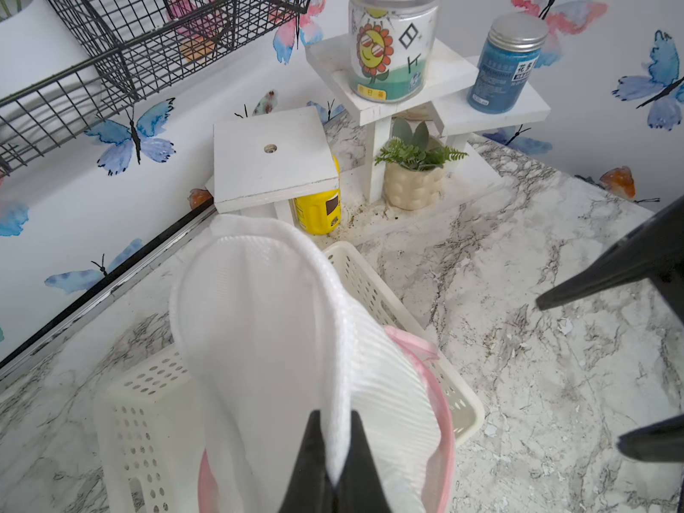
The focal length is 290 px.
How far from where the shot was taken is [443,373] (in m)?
0.316

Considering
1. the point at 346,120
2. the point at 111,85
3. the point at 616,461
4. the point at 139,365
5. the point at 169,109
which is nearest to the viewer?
the point at 111,85

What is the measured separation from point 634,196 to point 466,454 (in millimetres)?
589

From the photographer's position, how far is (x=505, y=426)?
1.173 ft

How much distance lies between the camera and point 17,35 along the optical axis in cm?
17.3

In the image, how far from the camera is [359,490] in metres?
0.061

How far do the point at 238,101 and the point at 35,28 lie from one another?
0.347 meters

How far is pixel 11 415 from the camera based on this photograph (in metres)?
0.357

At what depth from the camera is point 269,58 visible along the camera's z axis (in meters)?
0.510

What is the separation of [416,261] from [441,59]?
0.259 metres

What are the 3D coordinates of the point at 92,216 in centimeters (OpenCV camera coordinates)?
(-37.7, -5.6, 41.8)

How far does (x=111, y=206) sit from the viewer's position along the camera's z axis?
43.2cm

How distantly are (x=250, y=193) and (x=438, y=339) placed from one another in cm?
31.1

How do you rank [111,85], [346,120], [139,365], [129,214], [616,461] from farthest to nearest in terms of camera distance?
[346,120]
[129,214]
[616,461]
[139,365]
[111,85]

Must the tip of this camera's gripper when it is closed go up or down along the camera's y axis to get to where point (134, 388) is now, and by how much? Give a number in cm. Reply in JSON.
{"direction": "down", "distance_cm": 9.2}

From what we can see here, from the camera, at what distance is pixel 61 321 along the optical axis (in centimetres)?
43.6

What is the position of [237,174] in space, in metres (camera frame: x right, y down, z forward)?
(-0.129, -0.093, 0.347)

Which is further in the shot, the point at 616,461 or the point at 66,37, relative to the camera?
the point at 616,461

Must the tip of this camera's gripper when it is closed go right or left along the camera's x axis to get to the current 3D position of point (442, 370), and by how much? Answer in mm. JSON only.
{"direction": "right", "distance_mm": 113}

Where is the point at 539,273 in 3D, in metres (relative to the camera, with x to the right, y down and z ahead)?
(0.308, 0.026, 0.465)

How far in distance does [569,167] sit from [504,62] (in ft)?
1.272

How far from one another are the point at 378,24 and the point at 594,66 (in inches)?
19.21

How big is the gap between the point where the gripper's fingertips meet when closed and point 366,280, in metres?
0.291

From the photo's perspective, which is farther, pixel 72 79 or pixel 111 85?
pixel 111 85

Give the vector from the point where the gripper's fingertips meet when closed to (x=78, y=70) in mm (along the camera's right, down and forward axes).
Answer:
(-175, -170, 95)

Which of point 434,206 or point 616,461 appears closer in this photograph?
point 616,461

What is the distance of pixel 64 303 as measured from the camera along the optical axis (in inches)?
17.49
